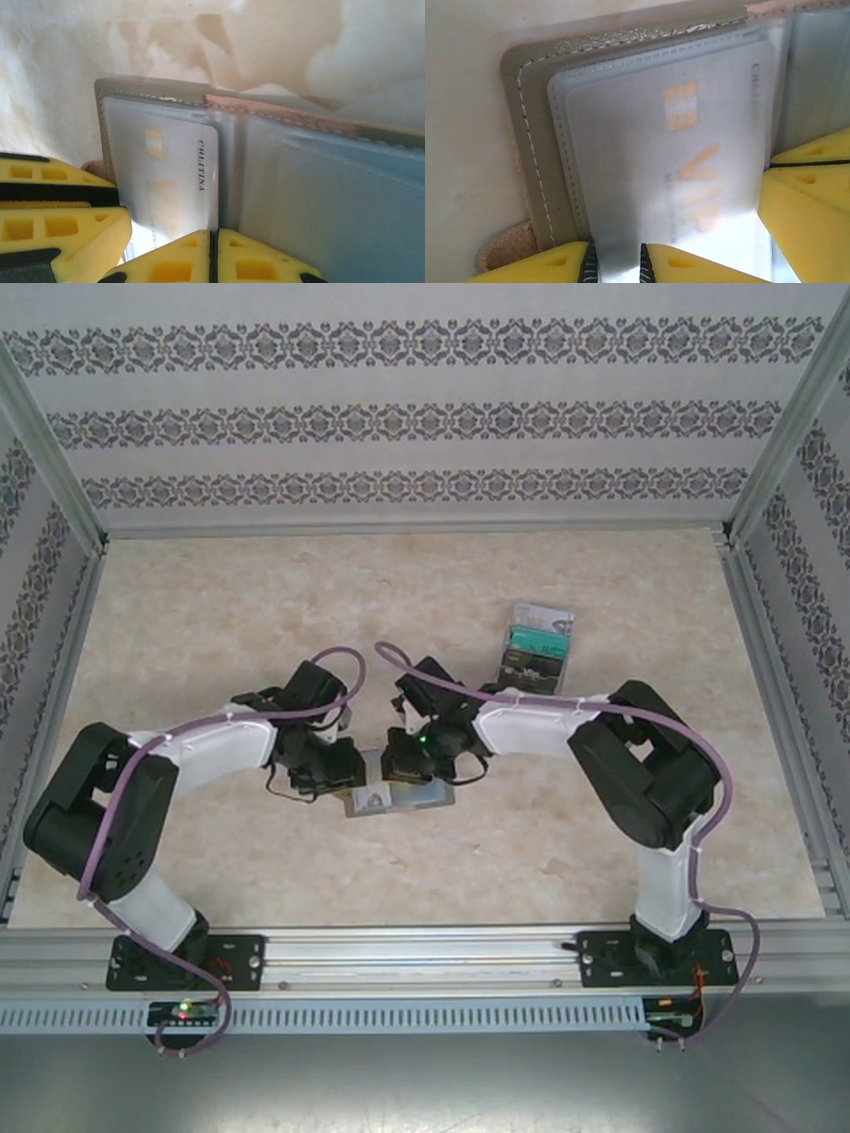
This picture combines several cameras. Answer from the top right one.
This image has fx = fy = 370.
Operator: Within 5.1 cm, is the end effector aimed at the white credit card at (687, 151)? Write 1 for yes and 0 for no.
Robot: 1
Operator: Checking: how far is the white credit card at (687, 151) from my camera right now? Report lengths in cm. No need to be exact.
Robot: 9
